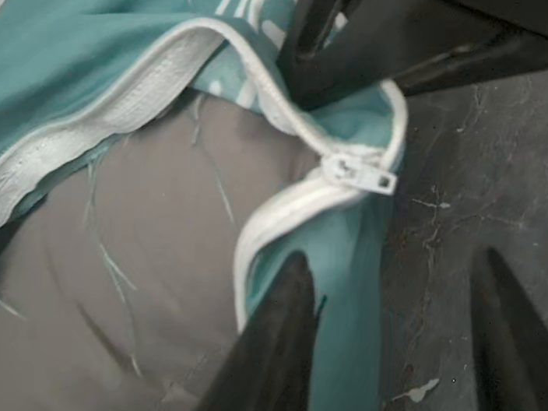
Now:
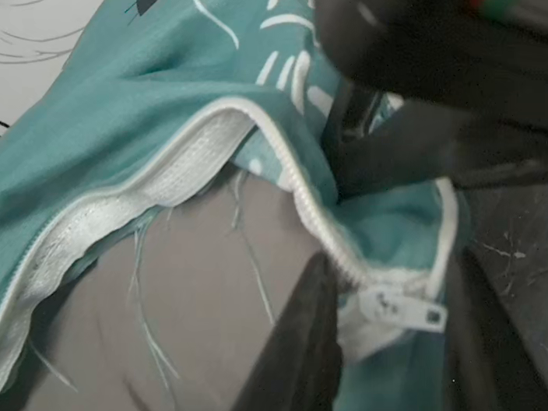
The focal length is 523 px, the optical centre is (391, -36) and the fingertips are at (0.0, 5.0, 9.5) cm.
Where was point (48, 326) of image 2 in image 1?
out of view
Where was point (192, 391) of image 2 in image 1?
[149, 302]
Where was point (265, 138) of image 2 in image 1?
[233, 50]
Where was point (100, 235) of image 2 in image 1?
[52, 167]
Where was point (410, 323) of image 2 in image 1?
[365, 185]
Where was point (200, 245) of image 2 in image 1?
[158, 165]
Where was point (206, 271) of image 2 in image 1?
[166, 186]
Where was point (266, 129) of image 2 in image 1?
[234, 41]
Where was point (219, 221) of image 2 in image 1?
[177, 141]
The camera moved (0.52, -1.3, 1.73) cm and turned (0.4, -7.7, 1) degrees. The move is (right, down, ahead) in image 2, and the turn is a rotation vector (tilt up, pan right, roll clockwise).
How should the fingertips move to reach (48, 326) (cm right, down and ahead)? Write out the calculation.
In image 1: out of view, so can't triangulate
Depth: about 15.1 cm
Right of the camera: about -9.9 cm
Down from the camera: about 9.8 cm
From the fingertips = (right, down, depth) - fingertips = (-9.9, 9.8, 15.1) - (0.0, 5.0, 9.5) = (-9.9, 4.8, 5.6) cm
Would the fingertips close on that exact spot? no
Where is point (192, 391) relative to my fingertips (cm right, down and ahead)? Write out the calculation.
In image 1: (149, 302)
Lens distortion: small
With the camera's turn undone = (149, 302) rotated by (-0.4, 7.7, -1) degrees = (235, 294)
Parallax in y = 294 - 391 = -97 px
Pixels from centre = 294 - (-36) = 330 px
Depth = (focal length * move down - pixels from centre * move ahead) / parallax = (523 * (-1.3) - 330 * 1.73) / (-97) = (-679.9 - 570.9) / (-97) = -1250.8 / (-97) = 12.9 cm
Right of the camera: about -4.9 cm
Down from the camera: about 9.9 cm
From the fingertips = (right, down, depth) - fingertips = (-4.9, 9.9, 12.9) - (0.0, 5.0, 9.5) = (-4.9, 4.9, 3.4) cm
Would the fingertips close on that exact spot? no
